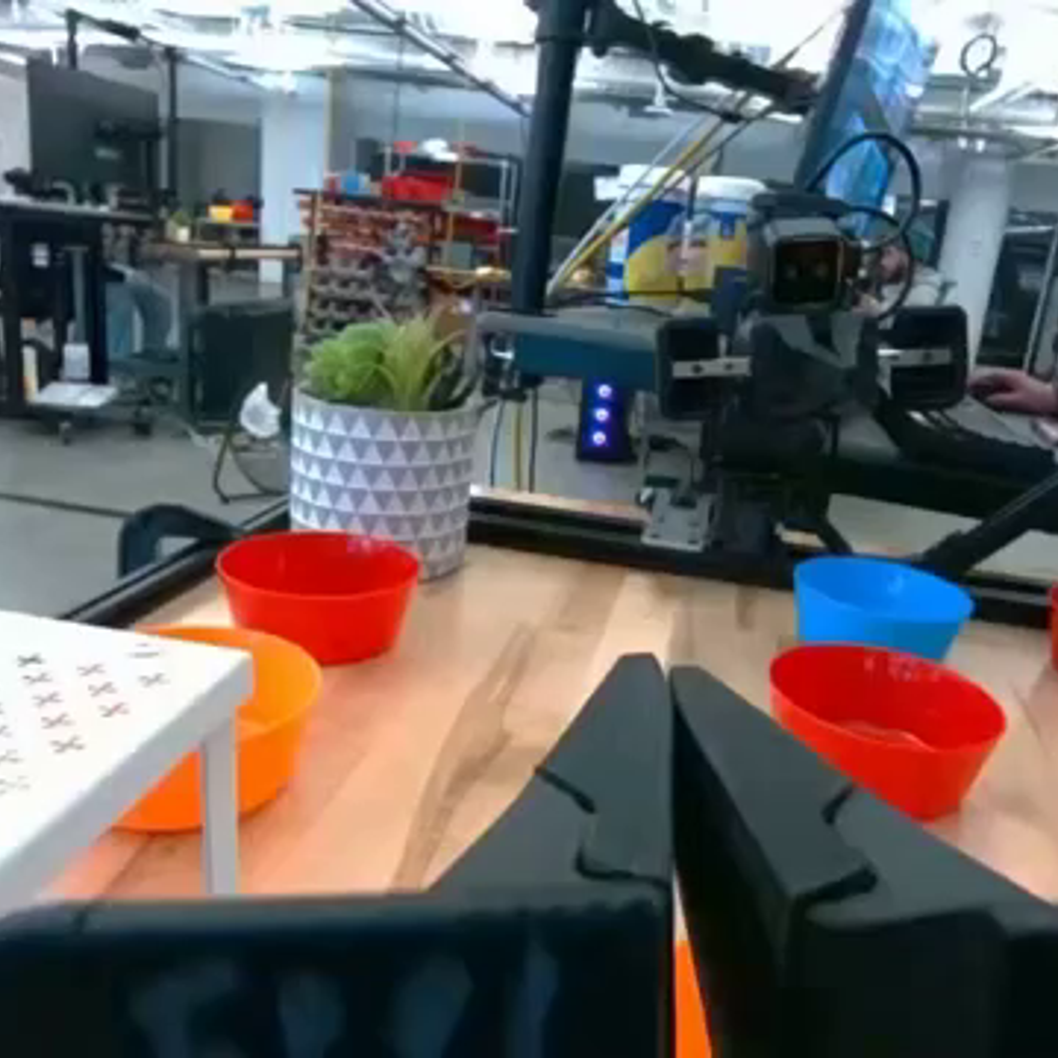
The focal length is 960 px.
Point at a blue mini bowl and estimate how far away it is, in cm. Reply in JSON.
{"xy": [853, 612], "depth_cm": 68.4}
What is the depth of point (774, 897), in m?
0.07
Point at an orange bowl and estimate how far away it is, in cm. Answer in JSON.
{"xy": [277, 686], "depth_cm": 52.1}
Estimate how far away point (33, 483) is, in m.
2.81
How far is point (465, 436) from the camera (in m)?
0.76
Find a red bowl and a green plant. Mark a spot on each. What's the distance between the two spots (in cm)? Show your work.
Red bowl: pixel (330, 574), depth ≈ 70.6 cm
Green plant: pixel (389, 365), depth ≈ 76.7 cm
Difference in the image plane ≈ 16.8 cm
Depth difference = 76.7 − 70.6 = 6.1 cm
Distance = √(difference in the image plane² + depth difference²) = √(16.8² + 6.1²) = 17.9 cm
